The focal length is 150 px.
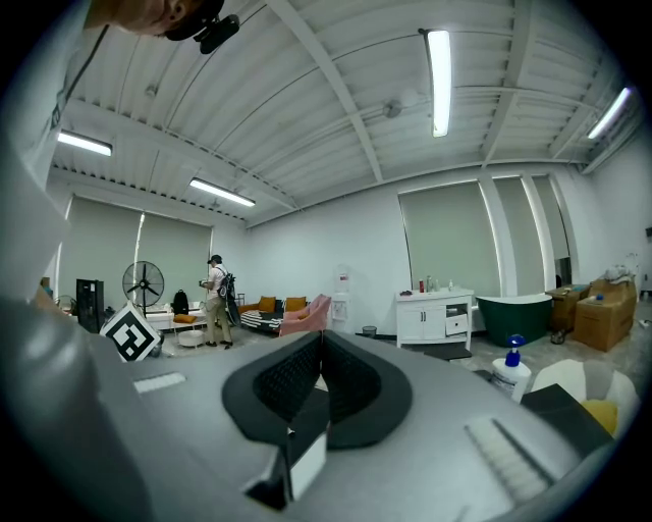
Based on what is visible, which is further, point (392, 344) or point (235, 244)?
point (235, 244)

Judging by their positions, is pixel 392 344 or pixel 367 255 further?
pixel 367 255

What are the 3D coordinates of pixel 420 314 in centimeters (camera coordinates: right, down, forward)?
(119.7, 70.4, 164.2)

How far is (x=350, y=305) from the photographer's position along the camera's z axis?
2.327 metres

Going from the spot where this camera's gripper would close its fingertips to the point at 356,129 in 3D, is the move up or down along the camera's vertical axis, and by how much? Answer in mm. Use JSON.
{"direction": "up", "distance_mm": 1449}

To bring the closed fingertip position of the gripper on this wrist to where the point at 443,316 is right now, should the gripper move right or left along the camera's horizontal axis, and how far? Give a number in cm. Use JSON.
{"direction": "right", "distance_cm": 145.5}

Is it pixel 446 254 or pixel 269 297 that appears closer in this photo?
pixel 446 254

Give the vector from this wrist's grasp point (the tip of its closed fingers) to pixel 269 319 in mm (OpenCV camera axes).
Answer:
(-944, 1068, 2467)

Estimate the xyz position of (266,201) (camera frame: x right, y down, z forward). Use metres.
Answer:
(-1.229, -1.222, 3.162)

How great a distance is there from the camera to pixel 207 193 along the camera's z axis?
98.15 inches

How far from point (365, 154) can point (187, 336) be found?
383.9 centimetres

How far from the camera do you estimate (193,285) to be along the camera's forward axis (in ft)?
9.690

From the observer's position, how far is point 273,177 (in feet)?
7.766

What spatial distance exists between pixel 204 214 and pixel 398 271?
4293mm

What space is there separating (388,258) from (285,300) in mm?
2228

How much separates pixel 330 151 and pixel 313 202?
3.831 ft

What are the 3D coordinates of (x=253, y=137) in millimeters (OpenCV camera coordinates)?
(-841, -1457, 1499)

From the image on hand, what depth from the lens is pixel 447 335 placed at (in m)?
1.440

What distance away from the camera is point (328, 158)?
6.651ft

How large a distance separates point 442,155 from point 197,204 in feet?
15.791

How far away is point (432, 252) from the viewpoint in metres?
2.089

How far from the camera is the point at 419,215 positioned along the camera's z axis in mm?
2235

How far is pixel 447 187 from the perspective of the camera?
203.4 cm

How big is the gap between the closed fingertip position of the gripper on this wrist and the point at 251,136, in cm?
221.7

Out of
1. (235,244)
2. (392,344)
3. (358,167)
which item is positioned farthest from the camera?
(235,244)

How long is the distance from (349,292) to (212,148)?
2.893m

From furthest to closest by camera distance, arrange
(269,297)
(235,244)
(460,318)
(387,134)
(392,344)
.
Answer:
(235,244), (269,297), (392,344), (387,134), (460,318)
